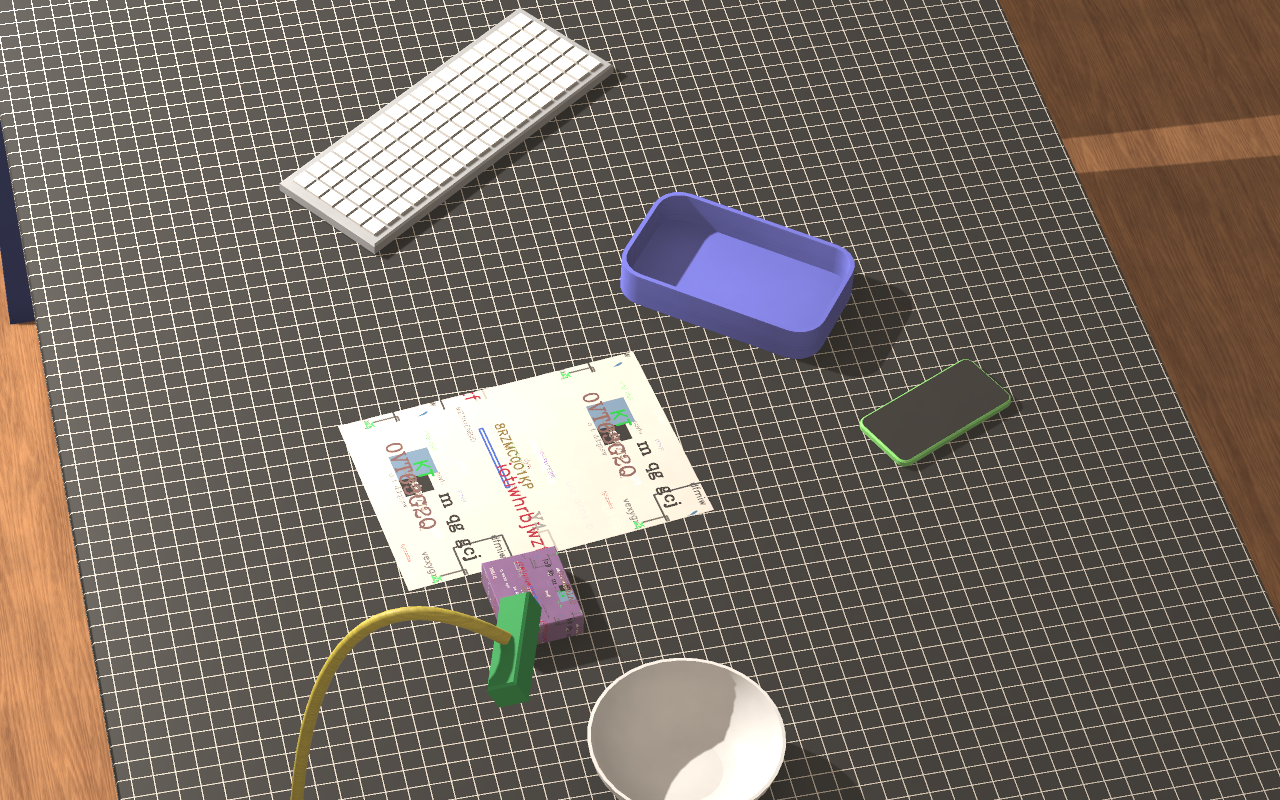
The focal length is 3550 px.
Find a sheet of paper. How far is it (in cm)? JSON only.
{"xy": [523, 469], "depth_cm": 331.4}
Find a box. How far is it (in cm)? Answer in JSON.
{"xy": [543, 584], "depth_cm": 318.9}
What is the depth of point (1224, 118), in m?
4.556
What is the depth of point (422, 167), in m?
3.552
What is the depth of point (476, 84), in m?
3.638
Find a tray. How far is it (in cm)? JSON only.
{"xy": [737, 275], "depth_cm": 349.0}
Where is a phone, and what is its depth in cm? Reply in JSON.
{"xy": [935, 412], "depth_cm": 337.3}
